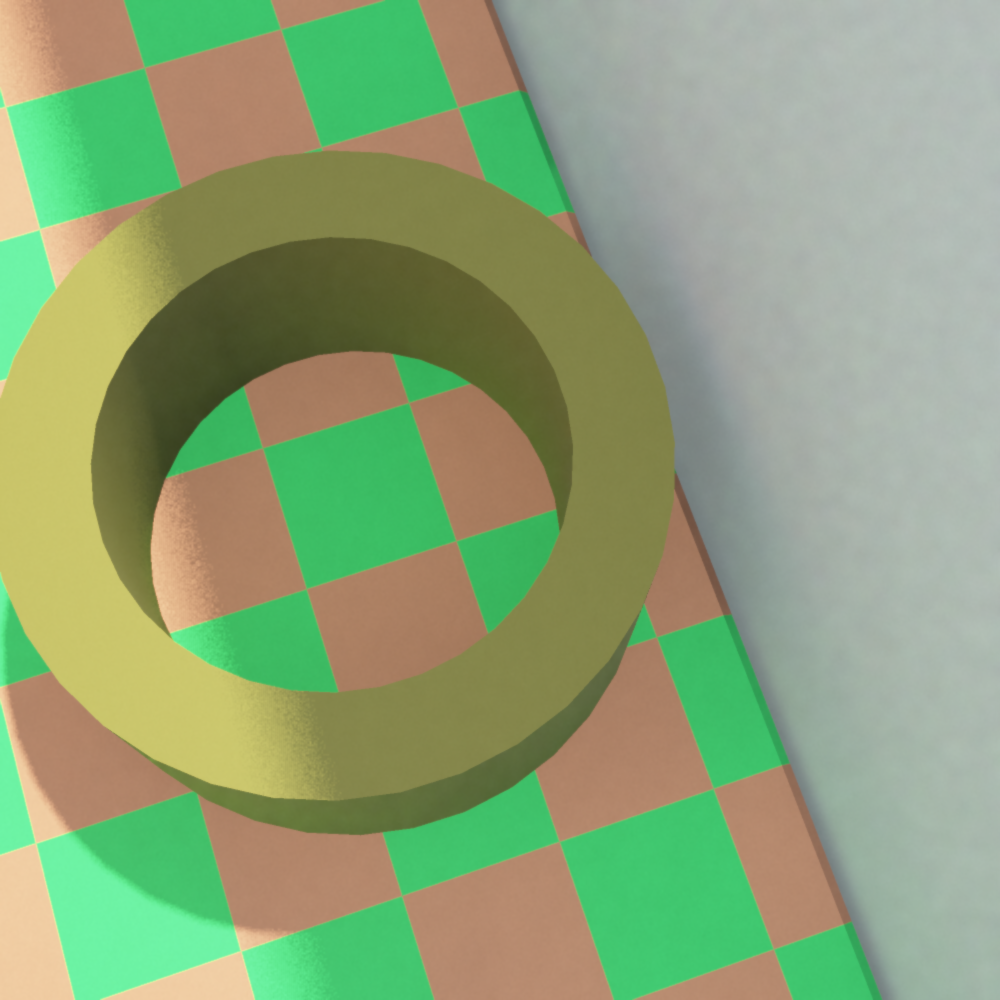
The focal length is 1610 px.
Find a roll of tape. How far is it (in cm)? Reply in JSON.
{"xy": [261, 309], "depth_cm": 28.5}
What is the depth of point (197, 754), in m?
0.24
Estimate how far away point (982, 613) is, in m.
0.18
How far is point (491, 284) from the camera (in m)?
0.26
